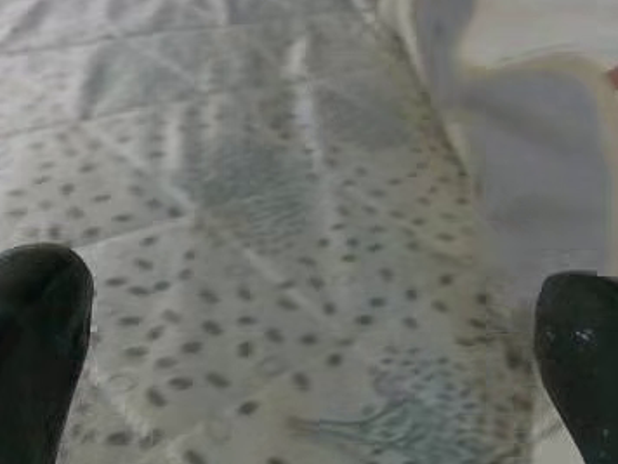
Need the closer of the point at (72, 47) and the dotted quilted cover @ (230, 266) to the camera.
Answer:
the dotted quilted cover @ (230, 266)
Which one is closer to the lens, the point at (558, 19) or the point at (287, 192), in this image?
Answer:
the point at (558, 19)
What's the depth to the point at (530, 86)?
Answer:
0.299 m
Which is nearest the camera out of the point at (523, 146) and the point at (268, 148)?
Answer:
the point at (523, 146)
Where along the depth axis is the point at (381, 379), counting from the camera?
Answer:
0.268 m
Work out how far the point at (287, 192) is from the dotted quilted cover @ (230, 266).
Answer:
0.077 m
